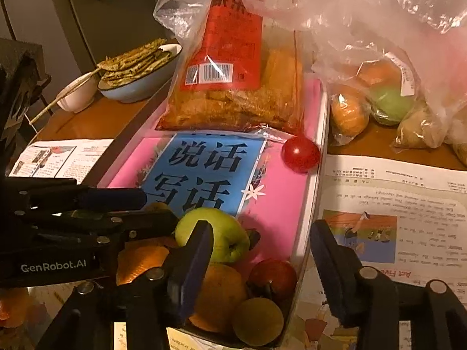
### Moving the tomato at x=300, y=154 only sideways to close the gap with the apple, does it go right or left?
left

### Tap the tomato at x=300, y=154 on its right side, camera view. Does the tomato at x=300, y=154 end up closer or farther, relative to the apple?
closer

